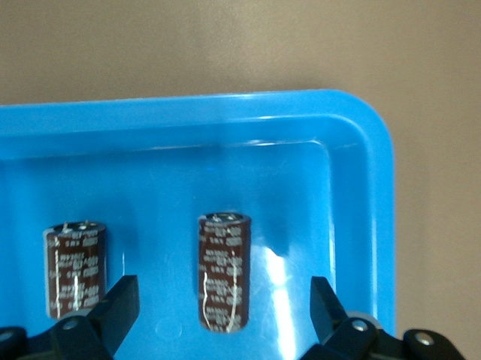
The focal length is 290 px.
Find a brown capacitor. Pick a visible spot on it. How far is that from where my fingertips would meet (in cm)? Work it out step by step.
Where the fingertips would meet: pixel (224, 293), depth ≈ 16.4 cm
Brown capacitor: pixel (224, 232), depth ≈ 15.0 cm
Ahead = object depth - fingertip depth = 15.0 - 16.4 = -1.4 cm
Right of the fingertips ≈ 0.1 cm
Down from the fingertips ≈ -3.7 cm
Distance = √(ahead² + right² + down²) = √((-1.4)² + 0.1² + (-3.7)²) = 4.0 cm
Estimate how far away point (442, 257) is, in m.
0.20
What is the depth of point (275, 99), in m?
0.14
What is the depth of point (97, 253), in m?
0.16
